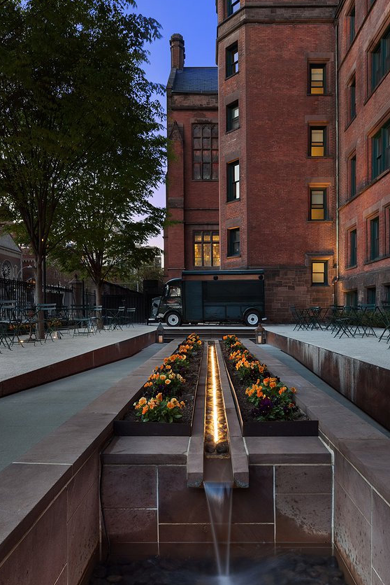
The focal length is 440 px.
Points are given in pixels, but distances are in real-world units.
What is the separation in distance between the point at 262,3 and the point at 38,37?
825 inches

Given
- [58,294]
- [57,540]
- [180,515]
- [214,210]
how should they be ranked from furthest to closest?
[214,210], [58,294], [180,515], [57,540]

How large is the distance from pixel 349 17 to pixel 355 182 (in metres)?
9.59

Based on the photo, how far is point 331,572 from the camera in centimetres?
376

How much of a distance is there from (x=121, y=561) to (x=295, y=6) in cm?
2973

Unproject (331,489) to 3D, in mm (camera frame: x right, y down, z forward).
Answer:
(1254, 1792, 4051)

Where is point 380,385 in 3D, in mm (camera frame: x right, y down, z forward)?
(2499, 1246, 5839)

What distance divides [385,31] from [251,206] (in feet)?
36.3

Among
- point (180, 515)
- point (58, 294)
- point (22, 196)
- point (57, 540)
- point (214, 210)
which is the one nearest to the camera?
point (57, 540)

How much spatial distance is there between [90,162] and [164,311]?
9994mm

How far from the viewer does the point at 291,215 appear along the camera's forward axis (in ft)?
85.2

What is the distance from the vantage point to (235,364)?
336 inches

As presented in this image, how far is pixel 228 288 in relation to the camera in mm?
22504

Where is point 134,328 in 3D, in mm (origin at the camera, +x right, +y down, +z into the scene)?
(-2964, 1739, 21853)

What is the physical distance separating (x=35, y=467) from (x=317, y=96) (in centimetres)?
2750

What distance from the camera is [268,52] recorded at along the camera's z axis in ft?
83.8

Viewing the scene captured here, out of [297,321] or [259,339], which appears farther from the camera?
[297,321]

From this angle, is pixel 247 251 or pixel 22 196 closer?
pixel 22 196

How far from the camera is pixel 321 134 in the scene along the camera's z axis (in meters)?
26.4

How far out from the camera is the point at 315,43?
25472 millimetres

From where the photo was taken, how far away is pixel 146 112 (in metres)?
15.1

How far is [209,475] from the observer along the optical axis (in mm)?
4177
